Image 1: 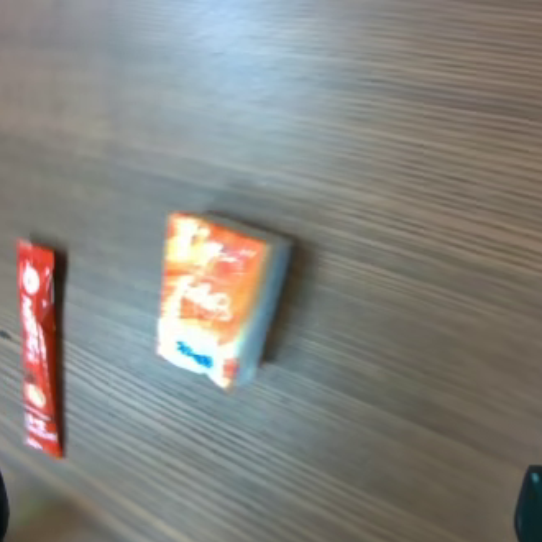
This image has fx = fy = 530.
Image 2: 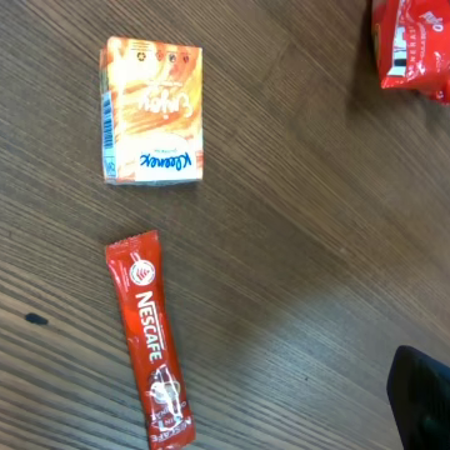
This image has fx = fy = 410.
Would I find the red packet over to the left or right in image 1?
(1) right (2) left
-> (2) left
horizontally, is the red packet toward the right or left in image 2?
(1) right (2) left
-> (2) left
